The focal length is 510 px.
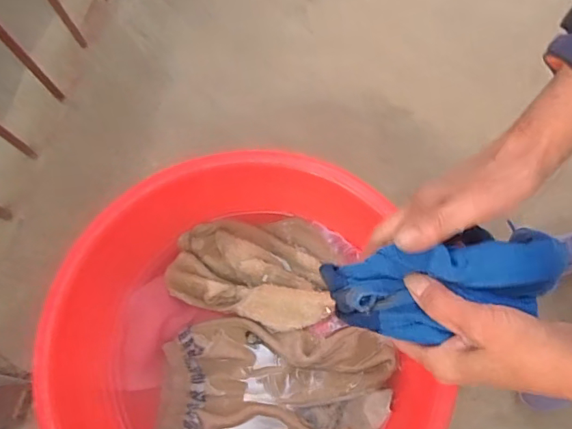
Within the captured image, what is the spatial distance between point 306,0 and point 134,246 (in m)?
0.666

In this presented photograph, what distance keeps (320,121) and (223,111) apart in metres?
0.199

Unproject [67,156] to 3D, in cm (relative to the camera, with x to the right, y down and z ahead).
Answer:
(-40.9, -10.5, 100.4)

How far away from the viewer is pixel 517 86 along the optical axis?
106.1 cm

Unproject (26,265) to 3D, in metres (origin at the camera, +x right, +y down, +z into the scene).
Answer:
(-0.462, 0.094, 0.936)

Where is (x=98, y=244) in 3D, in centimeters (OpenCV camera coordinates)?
(-31.0, 5.2, 86.8)

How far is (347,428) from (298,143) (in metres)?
0.557

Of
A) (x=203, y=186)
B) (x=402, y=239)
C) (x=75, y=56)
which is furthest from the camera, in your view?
(x=75, y=56)

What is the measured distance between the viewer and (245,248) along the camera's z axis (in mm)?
949

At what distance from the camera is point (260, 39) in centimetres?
114.0

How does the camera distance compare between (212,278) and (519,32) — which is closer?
(212,278)

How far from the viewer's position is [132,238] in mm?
892

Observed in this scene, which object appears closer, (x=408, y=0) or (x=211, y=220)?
(x=211, y=220)

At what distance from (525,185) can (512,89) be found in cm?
83.8

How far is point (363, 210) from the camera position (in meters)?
0.864

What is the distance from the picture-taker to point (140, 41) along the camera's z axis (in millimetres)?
1095

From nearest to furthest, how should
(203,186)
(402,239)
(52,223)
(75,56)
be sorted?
(402,239) → (203,186) → (52,223) → (75,56)

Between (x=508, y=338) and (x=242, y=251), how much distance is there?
69.3cm

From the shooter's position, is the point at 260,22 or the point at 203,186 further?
the point at 260,22

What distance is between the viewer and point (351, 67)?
1.120 meters

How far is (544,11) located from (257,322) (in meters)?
0.903

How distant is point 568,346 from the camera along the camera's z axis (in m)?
0.276

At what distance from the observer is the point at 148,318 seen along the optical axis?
0.954 meters
